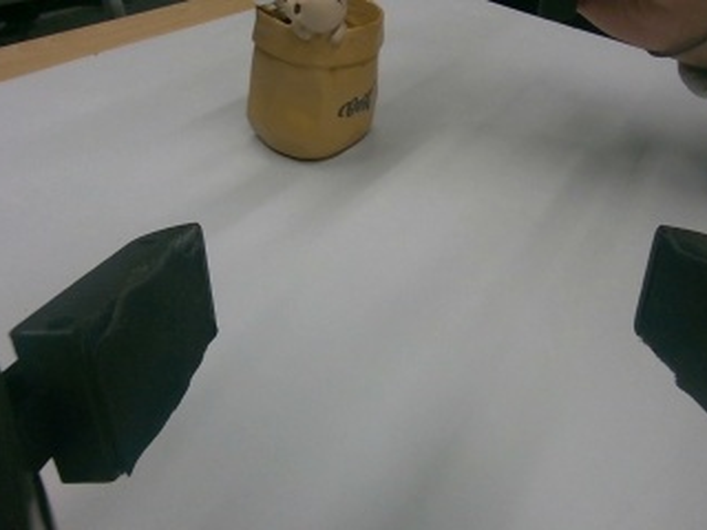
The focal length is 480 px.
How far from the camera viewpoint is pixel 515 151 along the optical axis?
338mm

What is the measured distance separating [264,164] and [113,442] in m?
0.25

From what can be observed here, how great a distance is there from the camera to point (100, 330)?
6.3 cm

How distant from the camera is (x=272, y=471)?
0.568 ft

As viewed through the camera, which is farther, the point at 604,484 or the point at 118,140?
the point at 118,140

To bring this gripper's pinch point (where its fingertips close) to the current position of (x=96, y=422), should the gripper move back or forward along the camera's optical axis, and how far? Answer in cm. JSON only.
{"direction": "back", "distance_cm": 4.7}

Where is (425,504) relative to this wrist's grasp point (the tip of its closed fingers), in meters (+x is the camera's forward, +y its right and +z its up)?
(0.057, 0.007, -0.083)

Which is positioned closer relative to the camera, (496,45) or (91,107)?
(91,107)

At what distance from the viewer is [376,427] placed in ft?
0.61

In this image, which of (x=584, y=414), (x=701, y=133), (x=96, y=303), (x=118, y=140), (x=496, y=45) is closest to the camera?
(x=96, y=303)

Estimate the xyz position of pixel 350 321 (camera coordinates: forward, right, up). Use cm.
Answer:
(22.2, -0.1, -2.6)

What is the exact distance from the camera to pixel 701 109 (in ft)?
1.35

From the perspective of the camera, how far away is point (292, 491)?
16.8 cm

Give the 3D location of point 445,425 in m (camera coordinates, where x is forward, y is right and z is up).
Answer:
(0.188, 0.037, -0.064)

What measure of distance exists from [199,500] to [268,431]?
0.03m

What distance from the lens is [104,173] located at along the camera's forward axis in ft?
0.94

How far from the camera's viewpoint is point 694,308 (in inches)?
2.89

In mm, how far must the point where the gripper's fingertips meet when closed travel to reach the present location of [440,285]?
133

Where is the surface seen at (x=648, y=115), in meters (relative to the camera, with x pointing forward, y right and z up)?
(0.394, 0.255, 0.129)

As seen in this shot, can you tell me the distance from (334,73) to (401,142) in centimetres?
8.1

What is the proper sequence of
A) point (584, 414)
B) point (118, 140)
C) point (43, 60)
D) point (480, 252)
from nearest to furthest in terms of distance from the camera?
point (584, 414), point (480, 252), point (118, 140), point (43, 60)

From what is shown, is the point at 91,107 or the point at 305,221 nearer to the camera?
the point at 305,221

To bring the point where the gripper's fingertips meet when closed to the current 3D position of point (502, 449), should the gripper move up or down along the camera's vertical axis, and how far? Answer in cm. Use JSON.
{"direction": "down", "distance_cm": 7.0}

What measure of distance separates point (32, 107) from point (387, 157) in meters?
0.23

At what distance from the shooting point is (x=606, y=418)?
0.633 ft

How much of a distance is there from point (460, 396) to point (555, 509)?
5.3 cm

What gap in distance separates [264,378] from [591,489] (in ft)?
0.44
